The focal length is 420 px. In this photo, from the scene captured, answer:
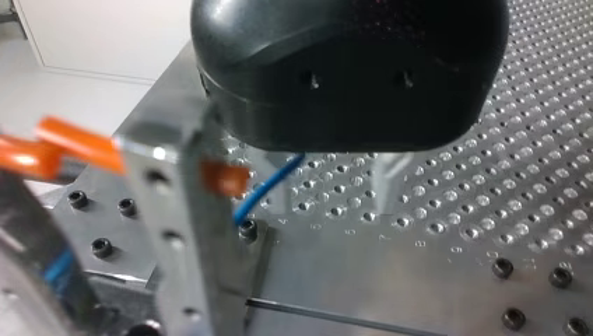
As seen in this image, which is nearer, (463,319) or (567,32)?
(463,319)

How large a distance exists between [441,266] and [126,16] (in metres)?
1.513

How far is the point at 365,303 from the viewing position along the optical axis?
0.213 metres

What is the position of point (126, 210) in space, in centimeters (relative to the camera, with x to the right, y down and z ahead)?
(-9.9, 1.9, 24.5)

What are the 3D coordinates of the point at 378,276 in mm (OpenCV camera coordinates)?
(41, 52, 225)

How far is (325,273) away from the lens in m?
0.225

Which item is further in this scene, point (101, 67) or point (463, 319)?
point (101, 67)

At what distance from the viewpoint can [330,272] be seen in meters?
0.226

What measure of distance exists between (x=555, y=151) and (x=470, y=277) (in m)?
0.148

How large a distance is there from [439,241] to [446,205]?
3.2cm

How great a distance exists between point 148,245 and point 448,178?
7.59 inches

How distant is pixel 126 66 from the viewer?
5.224 feet

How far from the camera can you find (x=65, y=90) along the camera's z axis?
1.582 m

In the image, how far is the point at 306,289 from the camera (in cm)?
21.7

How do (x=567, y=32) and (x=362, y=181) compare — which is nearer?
(x=362, y=181)

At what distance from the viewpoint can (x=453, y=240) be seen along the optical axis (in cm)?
24.7

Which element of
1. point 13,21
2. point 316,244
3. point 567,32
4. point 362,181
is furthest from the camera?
point 13,21

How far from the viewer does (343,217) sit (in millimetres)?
255

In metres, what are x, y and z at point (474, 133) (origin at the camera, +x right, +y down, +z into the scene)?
(0.133, -0.033, 0.325)

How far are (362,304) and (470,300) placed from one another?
0.183ft

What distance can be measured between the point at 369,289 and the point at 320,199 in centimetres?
6.8

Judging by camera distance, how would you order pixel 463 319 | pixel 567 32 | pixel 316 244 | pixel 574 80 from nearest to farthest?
1. pixel 463 319
2. pixel 316 244
3. pixel 574 80
4. pixel 567 32

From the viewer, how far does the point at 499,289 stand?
8.80 inches
